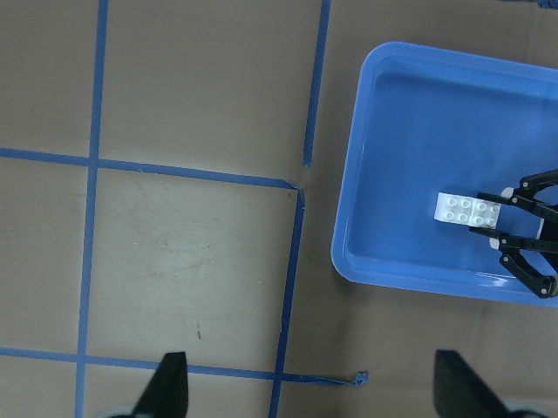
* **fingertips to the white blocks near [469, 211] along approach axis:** 31 centimeters
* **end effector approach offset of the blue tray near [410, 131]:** 33 centimeters
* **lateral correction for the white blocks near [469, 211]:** right
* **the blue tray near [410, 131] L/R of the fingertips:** right
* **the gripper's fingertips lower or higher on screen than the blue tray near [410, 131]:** lower
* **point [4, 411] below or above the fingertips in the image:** below
